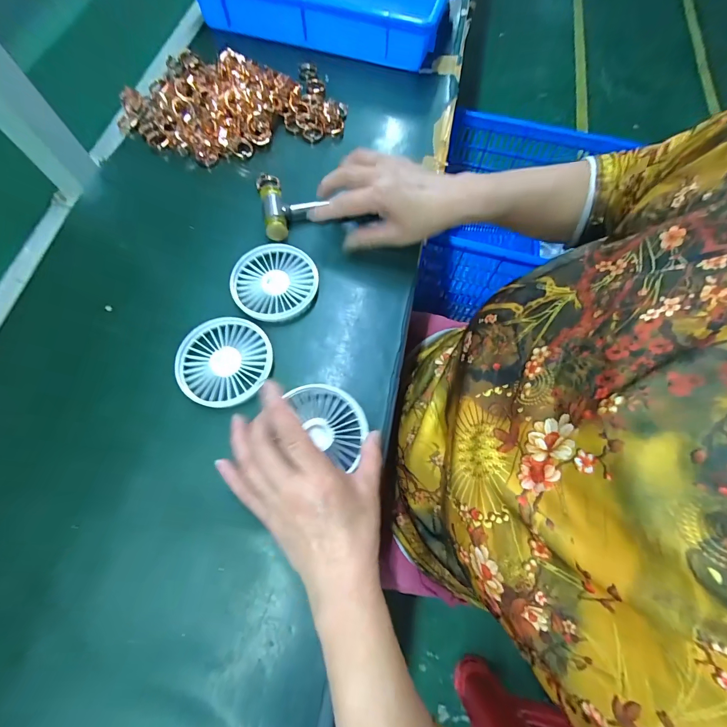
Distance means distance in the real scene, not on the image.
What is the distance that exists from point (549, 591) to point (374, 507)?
0.12 meters

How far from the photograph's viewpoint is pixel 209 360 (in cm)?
32.7

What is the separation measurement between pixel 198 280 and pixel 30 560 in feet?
0.91

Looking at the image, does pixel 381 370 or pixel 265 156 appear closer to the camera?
pixel 381 370

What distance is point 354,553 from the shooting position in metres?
0.23

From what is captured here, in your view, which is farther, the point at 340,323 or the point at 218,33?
the point at 218,33

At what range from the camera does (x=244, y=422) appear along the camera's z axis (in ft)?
0.91

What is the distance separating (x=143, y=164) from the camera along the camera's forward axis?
0.41 metres

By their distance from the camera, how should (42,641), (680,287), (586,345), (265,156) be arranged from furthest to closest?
(265,156), (42,641), (586,345), (680,287)

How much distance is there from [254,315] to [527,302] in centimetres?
24.7

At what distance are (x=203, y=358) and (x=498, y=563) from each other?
297mm

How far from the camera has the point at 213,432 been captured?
0.31 m

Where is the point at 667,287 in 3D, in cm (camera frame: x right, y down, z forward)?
(15.6, -3.9, 17.5)

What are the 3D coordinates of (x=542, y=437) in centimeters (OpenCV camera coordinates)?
(10.8, 4.5, 20.6)

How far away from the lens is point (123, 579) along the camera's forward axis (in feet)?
0.89

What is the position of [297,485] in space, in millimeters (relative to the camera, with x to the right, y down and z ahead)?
(-46, 85, 237)

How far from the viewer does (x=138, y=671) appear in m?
0.25

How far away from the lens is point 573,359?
20.4 cm

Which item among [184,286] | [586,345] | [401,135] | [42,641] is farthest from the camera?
[401,135]

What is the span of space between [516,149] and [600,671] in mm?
1204

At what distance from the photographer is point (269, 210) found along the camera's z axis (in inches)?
14.66

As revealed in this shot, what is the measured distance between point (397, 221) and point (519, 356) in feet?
0.58

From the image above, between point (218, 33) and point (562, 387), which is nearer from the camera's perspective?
point (562, 387)
